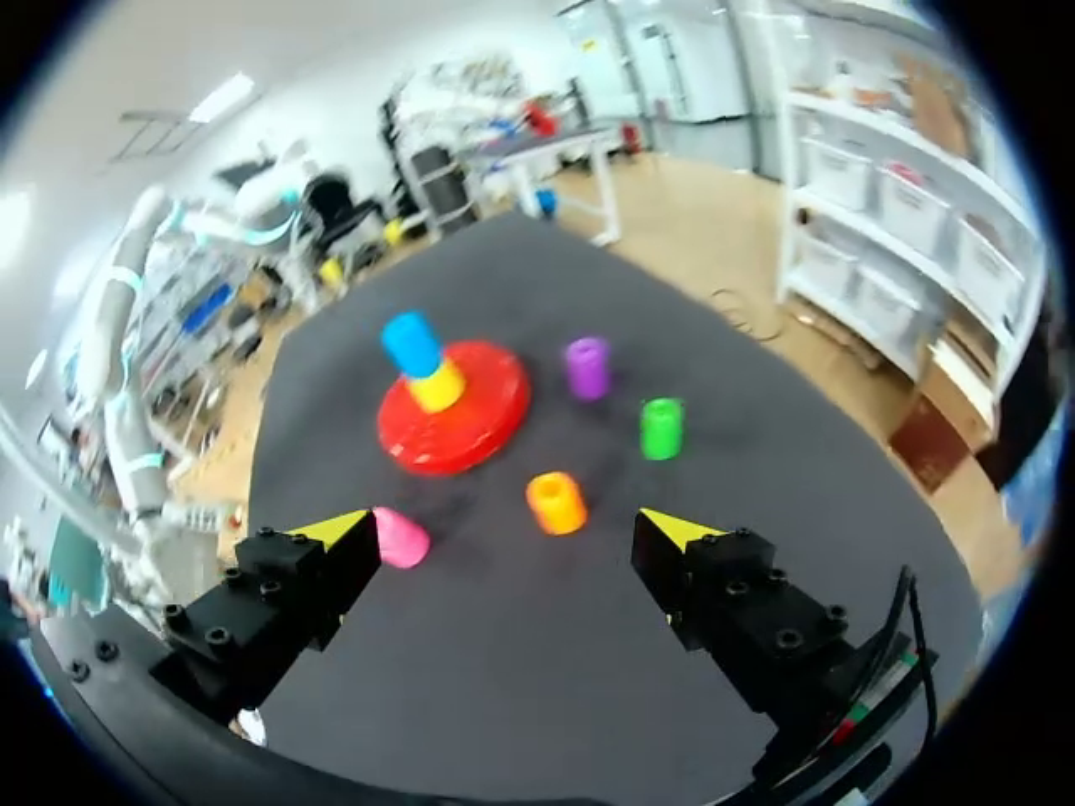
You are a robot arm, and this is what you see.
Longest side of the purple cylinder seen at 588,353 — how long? 6.2 cm
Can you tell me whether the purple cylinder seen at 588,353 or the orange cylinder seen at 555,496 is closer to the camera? the orange cylinder
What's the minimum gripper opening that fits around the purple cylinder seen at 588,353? 4.1 cm
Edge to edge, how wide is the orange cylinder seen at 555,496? 3.8 cm
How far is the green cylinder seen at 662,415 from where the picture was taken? 25.6 cm
